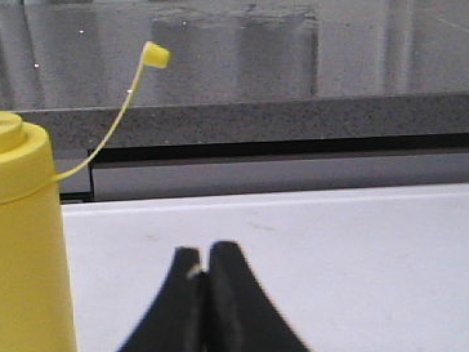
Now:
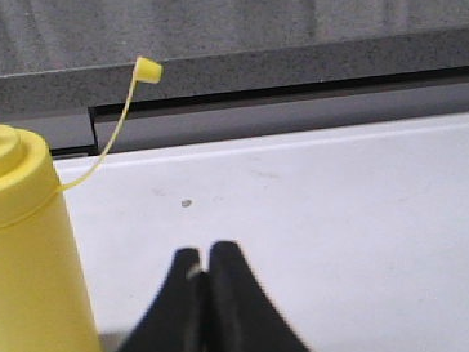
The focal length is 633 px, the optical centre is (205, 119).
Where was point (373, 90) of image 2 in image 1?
[373, 154]
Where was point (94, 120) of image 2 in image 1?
[92, 167]
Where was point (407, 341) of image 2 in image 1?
out of view
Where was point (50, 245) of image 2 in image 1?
[40, 235]
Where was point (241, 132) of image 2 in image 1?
[239, 188]
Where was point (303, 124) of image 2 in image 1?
[302, 184]
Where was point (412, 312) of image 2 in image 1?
out of view
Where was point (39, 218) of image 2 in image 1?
[32, 203]
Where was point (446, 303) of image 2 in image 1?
out of view
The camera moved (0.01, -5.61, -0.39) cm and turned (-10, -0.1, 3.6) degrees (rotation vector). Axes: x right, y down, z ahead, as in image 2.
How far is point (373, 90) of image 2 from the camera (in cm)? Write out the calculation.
Same point in image 1: (373, 154)
Lens distortion: small
Corrected for the turn = (373, 154) rotated by (10, 0.1, -3.6) degrees = (374, 32)
Parallax in y = 32 - 90 = -58 px
Pixels from centre = 32 - 119 = -87 px
Depth = (focal length × move down - pixels from centre × move ahead) / parallax = (633 × (-5.61) - (-87) × (-0.39)) / (-58) = (-3551.13 - 33.93) / (-58) = -3585.06 / (-58) = 61.8 cm
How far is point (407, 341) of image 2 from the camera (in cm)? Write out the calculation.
Same point in image 1: out of view, so can't triangulate
Depth ≈ 39.5 cm
